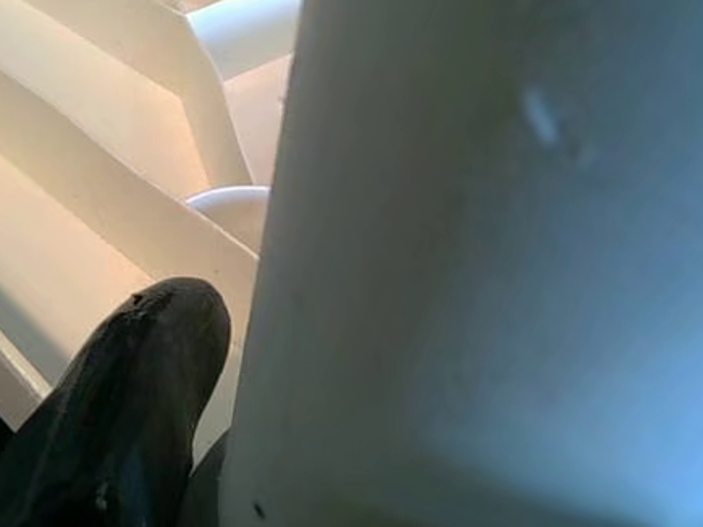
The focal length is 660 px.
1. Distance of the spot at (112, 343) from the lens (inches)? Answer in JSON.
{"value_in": 2.8}
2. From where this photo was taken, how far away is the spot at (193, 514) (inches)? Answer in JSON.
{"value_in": 2.6}
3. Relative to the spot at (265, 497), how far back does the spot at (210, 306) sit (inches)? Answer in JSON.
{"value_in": 1.0}
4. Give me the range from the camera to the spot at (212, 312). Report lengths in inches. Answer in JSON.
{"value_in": 3.5}
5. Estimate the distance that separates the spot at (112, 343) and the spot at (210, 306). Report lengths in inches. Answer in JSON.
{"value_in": 0.8}
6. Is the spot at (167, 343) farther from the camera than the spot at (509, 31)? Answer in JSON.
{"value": true}
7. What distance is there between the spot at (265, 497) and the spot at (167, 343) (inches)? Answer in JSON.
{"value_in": 0.8}
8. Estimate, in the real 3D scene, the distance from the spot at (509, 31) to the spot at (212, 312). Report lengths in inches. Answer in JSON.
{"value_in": 2.2}
